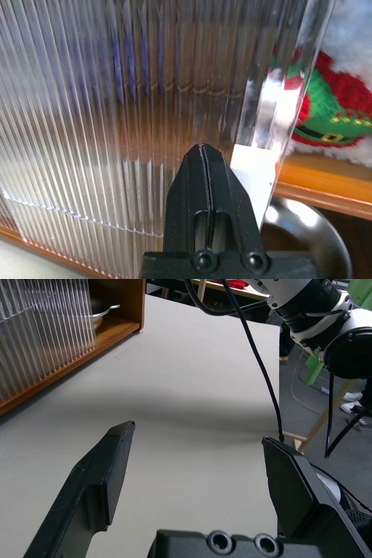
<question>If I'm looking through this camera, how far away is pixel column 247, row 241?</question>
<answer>Around 0.065 m.</answer>
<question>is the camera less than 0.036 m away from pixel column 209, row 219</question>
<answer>no</answer>
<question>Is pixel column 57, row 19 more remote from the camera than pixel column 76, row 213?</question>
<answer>no</answer>
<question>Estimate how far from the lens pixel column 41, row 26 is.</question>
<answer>That's 0.135 m.</answer>
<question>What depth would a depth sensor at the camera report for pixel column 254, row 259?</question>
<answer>About 0.060 m.</answer>
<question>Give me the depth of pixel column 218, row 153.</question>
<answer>It's about 0.102 m away.</answer>
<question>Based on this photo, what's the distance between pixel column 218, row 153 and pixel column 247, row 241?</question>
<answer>I'd say 0.043 m.</answer>
